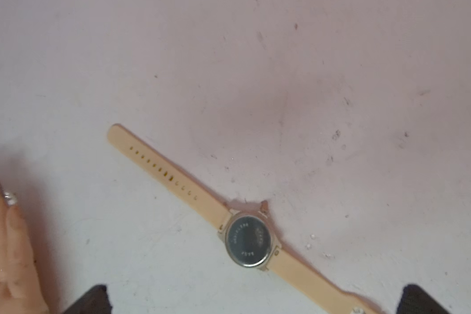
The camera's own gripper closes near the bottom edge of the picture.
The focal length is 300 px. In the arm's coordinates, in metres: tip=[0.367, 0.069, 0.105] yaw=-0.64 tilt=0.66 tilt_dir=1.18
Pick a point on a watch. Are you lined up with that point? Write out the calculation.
Watch: pixel (248, 241)
Spot straight below the gripper: (292, 245)
Offset right in the picture ~ -0.027 m
Offset up in the picture ~ 0.002 m
Picture right, in the arm's axes = (cos(yaw), sin(yaw)) = (cos(-0.64), sin(-0.64)) = (0.802, -0.597)
Picture up, in the arm's axes = (-sin(yaw), cos(yaw)) = (0.597, 0.802)
Move = offset right * picture right + offset up * picture up = -0.027 * (0.802, -0.597) + 0.002 * (0.597, 0.802) = (-0.020, 0.018) m
Target = tip + move = (0.367, 0.069) + (-0.020, 0.018) = (0.347, 0.087) m
Distance to move = sqrt((-0.020)**2 + 0.018**2) = 0.027 m
Lined up (within 0.02 m)? 0.027 >= 0.02, so no
